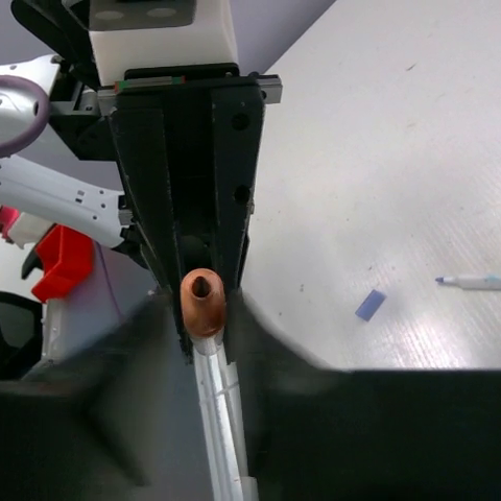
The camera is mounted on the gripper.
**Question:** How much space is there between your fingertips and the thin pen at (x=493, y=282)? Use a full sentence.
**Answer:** From the fingertips, the distance to the thin pen at (x=493, y=282) comes to 0.297 m.

